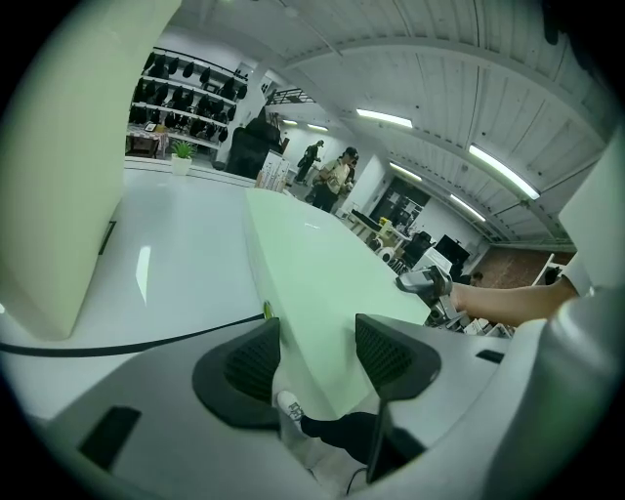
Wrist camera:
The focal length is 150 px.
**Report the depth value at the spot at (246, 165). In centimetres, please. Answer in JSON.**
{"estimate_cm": 126.0}

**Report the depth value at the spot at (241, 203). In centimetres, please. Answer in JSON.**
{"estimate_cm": 34.1}

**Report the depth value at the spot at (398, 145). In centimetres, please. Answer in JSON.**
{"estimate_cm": 343.9}

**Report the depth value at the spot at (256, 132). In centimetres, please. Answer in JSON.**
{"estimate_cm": 113.4}

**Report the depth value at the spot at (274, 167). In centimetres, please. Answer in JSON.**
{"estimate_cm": 48.7}

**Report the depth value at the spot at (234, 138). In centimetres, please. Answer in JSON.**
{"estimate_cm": 107.3}

